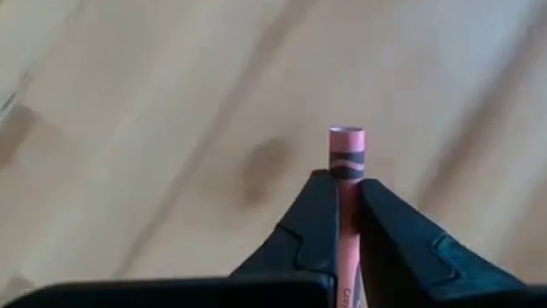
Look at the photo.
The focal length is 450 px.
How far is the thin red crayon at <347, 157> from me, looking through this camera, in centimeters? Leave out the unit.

10.2

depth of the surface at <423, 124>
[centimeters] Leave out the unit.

20.2

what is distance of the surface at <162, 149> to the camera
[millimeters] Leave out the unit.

209

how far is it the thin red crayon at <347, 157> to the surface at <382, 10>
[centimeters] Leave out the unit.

12.6

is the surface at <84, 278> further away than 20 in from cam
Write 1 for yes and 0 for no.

0

